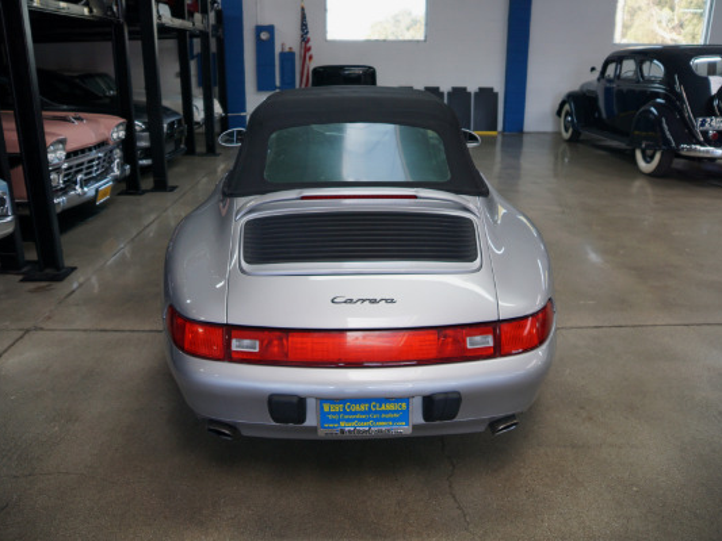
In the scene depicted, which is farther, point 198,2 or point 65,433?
point 198,2

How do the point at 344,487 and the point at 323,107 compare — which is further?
the point at 323,107

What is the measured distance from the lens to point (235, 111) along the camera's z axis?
44.2ft

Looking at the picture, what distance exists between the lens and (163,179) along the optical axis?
7.21m

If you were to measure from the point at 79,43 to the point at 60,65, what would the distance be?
0.62 metres

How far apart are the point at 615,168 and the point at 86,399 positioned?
8.42m

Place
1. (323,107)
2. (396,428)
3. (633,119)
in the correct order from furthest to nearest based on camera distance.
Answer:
(633,119), (323,107), (396,428)

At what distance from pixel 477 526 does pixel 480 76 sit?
41.9 feet

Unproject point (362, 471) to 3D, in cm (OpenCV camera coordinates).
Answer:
(0, 75, 226)

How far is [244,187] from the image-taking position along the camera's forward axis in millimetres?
2486

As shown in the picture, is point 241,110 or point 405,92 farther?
point 241,110

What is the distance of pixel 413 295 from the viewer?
1.88 meters

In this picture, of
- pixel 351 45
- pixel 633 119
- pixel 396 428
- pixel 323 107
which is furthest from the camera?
pixel 351 45

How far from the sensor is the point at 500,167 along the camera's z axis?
9.25 metres

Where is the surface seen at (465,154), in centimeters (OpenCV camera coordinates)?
(46, -51, 266)

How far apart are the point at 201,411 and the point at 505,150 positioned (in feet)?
32.4

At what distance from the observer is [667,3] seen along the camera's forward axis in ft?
44.5

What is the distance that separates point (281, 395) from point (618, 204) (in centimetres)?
592

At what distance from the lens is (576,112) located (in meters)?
11.1

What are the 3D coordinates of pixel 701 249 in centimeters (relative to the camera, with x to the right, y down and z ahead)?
(286, -18, 513)

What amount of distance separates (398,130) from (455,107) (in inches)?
439

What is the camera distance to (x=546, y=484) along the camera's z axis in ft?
7.17

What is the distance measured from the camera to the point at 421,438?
2.46 m
